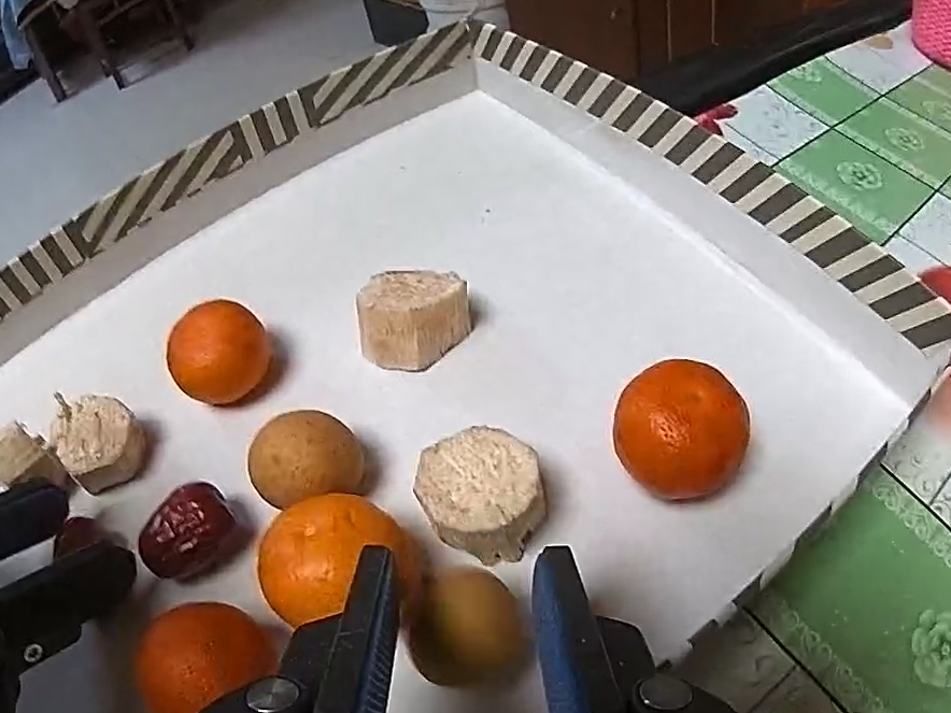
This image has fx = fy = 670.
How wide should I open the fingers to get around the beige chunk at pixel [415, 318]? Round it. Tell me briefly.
Around 3 cm, I'd say.
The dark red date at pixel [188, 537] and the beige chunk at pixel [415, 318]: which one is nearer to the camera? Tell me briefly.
Closer: the dark red date
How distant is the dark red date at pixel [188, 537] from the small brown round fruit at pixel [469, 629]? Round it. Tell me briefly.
Around 8 cm.
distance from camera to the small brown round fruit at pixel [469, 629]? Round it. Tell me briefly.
12 cm or so.
